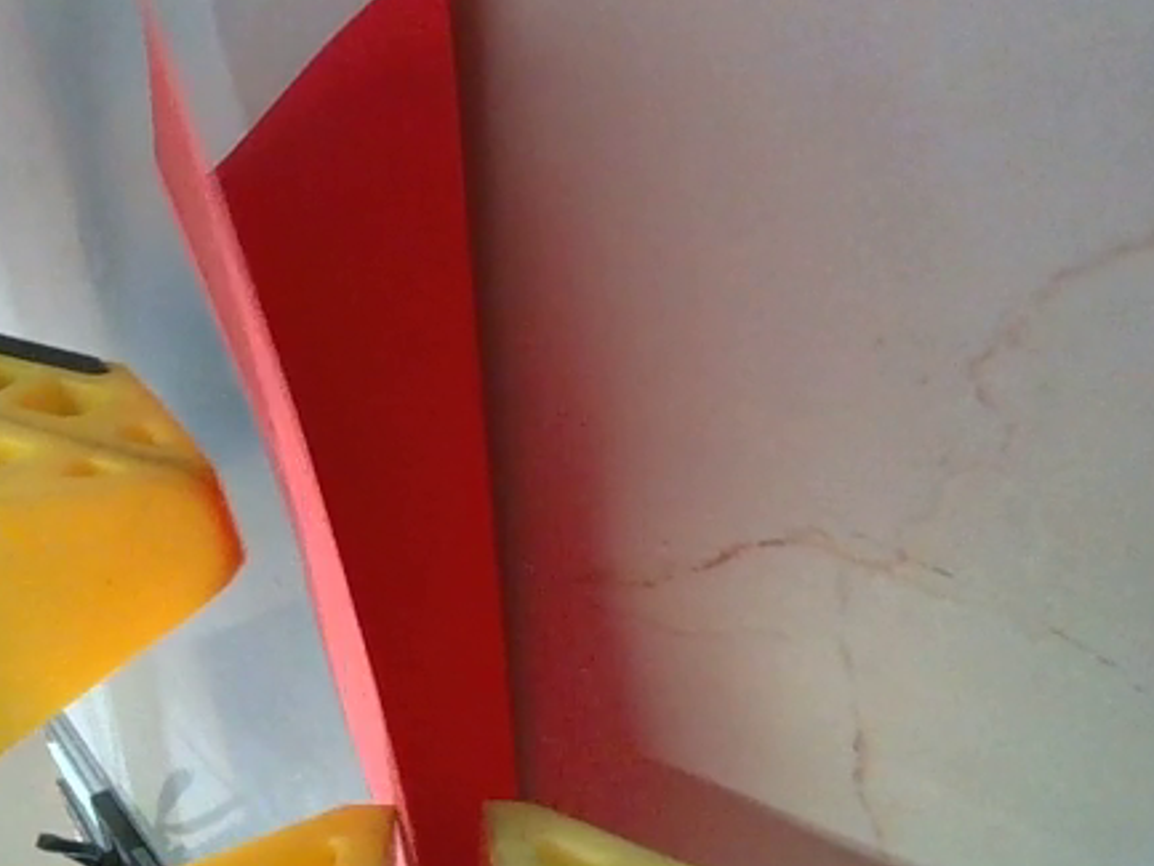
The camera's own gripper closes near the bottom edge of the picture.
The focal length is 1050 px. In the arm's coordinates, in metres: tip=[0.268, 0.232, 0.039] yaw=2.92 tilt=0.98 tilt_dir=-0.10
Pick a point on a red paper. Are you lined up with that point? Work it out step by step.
Red paper: pixel (326, 233)
Where the gripper would land, going straight down: (676, 722)
Error right in the image ≈ -0.039 m
Error up in the image ≈ 0.044 m
Image right, in the arm's axes = (cos(yaw), sin(yaw)) = (cos(2.92), sin(2.92)) = (-0.976, 0.220)
Image up, in the arm's axes = (-sin(yaw), cos(yaw)) = (-0.220, -0.976)
Move = error right × image right + error up × image up = -0.039 × (-0.976, 0.220) + 0.044 × (-0.220, -0.976) = (0.028, -0.052) m
Goal = tip + move = (0.268, 0.232) + (0.028, -0.052) = (0.296, 0.180) m
Length of the move = √(0.028² + (-0.052)²) = 0.059 m
Lined up (within 0.02 m)? 0.059 ≥ 0.02, so no
